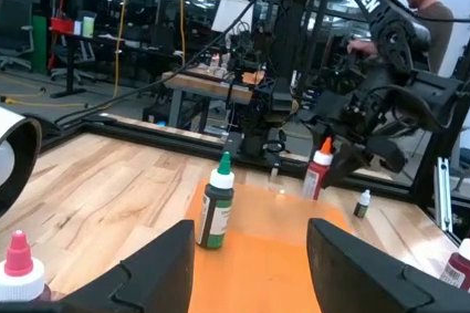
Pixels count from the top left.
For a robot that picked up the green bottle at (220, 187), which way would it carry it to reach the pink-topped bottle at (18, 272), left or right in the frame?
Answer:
Left.
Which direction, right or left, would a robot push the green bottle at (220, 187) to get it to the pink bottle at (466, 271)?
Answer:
Right.
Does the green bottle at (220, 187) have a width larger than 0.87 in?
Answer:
Yes.
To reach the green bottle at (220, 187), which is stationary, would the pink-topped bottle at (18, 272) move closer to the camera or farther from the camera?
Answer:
Farther.
